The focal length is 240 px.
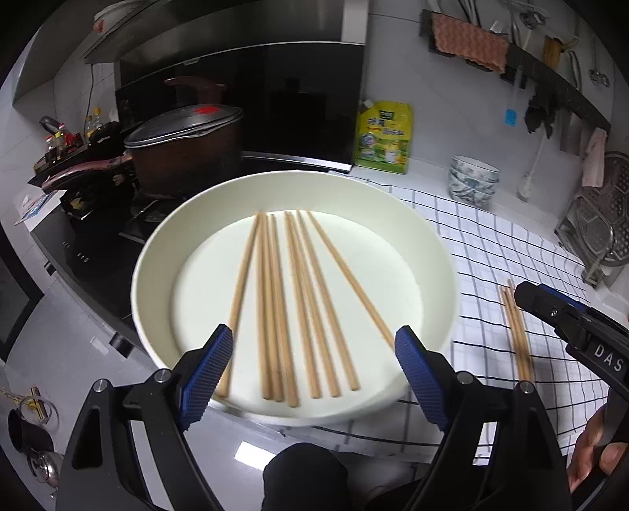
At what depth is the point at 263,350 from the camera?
182 mm

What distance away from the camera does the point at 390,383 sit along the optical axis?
16.8 centimetres

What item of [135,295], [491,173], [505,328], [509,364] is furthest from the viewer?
[491,173]

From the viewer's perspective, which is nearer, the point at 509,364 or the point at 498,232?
the point at 509,364

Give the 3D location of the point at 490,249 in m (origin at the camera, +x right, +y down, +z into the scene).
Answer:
(0.312, -0.026, 0.345)

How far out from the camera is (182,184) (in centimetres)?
27.5

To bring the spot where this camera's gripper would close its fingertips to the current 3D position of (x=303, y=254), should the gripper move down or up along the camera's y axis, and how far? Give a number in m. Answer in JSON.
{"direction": "up", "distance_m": 0.045}

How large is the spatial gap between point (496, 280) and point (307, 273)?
0.29 meters

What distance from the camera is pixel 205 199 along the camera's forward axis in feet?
0.84

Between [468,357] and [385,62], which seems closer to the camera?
[468,357]

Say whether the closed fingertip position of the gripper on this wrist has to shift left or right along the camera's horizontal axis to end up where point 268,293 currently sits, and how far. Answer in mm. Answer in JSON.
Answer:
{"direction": "left", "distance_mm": 43}

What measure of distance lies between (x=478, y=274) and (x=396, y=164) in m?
0.34

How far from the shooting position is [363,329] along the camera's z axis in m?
0.21

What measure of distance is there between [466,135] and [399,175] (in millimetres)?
208

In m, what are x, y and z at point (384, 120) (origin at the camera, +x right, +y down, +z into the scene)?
(0.165, -0.337, 0.475)

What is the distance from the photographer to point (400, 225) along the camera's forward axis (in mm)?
269

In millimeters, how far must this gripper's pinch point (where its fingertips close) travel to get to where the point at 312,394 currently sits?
69

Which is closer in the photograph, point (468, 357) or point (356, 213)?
point (468, 357)

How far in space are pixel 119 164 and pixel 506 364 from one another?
1.873 ft

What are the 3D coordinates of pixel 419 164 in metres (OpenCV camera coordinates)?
(0.260, -0.246, 0.519)

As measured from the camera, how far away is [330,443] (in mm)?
149

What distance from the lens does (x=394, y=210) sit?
0.891 ft

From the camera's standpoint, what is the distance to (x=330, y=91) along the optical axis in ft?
1.35

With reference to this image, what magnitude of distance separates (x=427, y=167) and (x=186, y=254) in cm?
55.2

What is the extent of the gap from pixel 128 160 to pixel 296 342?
1.112 ft

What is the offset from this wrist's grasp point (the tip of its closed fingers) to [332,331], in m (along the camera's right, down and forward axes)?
(0.016, 0.023, 0.072)

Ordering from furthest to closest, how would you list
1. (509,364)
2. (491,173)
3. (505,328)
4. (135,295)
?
1. (491,173)
2. (505,328)
3. (509,364)
4. (135,295)
